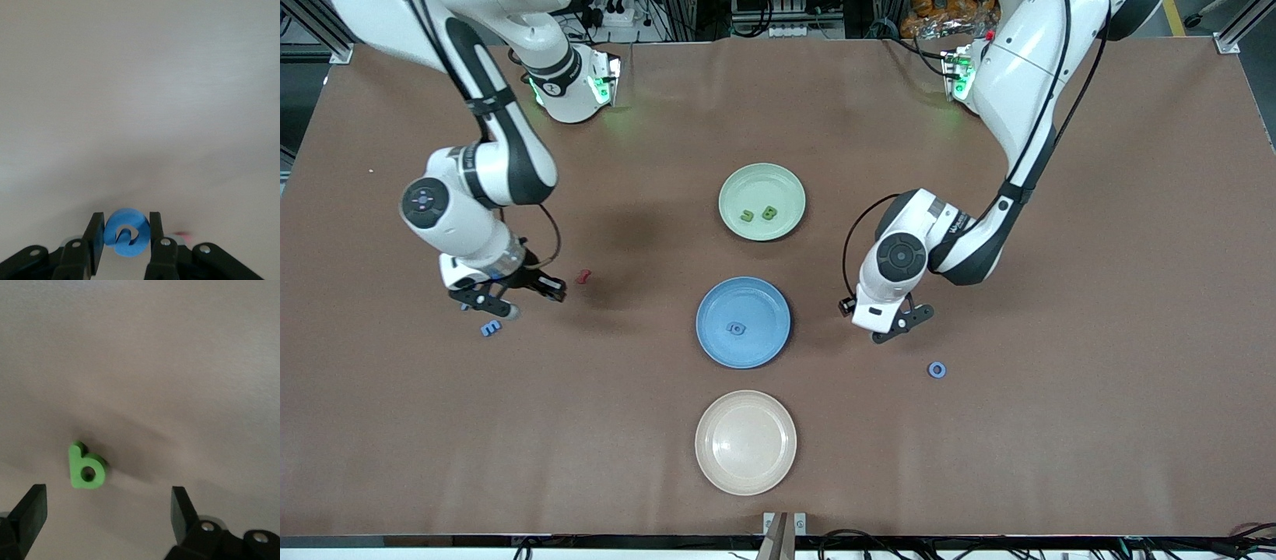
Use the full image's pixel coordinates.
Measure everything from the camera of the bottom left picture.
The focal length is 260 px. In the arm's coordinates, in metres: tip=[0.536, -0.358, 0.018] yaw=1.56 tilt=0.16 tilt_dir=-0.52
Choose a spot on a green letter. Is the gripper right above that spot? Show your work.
Green letter: at (85, 467)
Going straight down, the gripper lands at: (113, 484)
Offset right in the picture ~ -0.018 m
Offset up in the picture ~ 0.016 m
Picture right, in the arm's axes = (cos(yaw), sin(yaw)) = (cos(1.56), sin(1.56)) = (0.011, 1.000)
Picture up, in the arm's axes = (-sin(yaw), cos(yaw)) = (-1.000, 0.011)
Move = offset right * picture right + offset up * picture up = -0.018 * (0.011, 1.000) + 0.016 * (-1.000, 0.011) = (-0.016, -0.018) m
Goal = tip + move = (0.536, -0.358) + (-0.016, -0.018) = (0.520, -0.376) m
Length of the move = sqrt((-0.016)**2 + (-0.018)**2) = 0.024 m
Lined up (within 0.02 m)? 0.024 >= 0.02, so no
